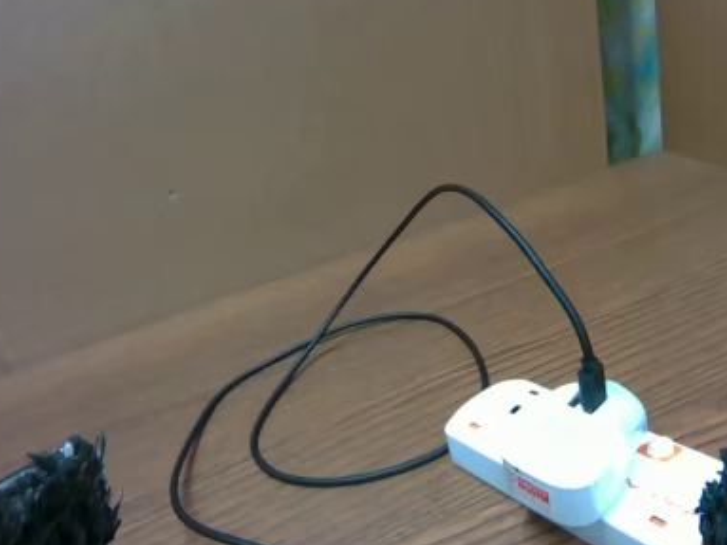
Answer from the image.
Prompt: How far should I advance the hand so its fingertips are level with the white adapter seen at (x=598, y=473)? I need it in cm. Reply in plain English.
Response: The white adapter seen at (x=598, y=473): 13.3cm.

Prompt: My fingers vs the white adapter seen at (x=598, y=473): how far apart, left to right? I need it in cm. Reply in plain English.
Response: 7.7cm right or so.

